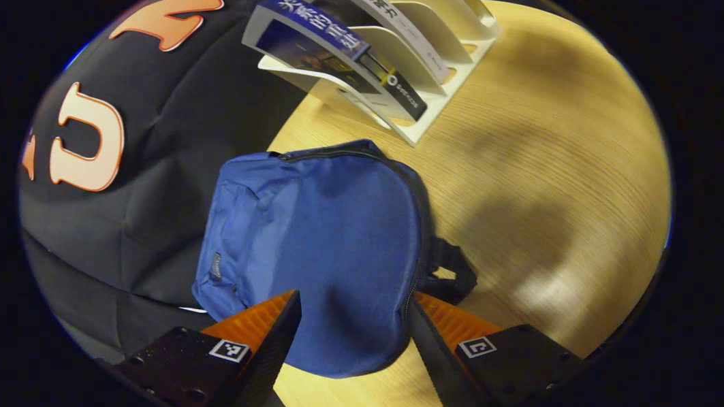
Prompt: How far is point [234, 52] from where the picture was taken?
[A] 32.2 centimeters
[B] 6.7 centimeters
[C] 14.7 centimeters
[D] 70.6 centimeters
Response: [A] 32.2 centimeters

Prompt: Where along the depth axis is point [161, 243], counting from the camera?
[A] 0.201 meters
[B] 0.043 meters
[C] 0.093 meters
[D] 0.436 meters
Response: [D] 0.436 meters

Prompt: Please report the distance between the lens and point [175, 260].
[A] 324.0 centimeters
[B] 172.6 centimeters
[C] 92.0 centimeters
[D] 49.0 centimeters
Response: [D] 49.0 centimeters

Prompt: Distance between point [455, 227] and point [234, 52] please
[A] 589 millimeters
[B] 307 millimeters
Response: [A] 589 millimeters

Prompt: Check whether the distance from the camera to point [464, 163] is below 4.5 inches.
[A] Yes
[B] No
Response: [B] No

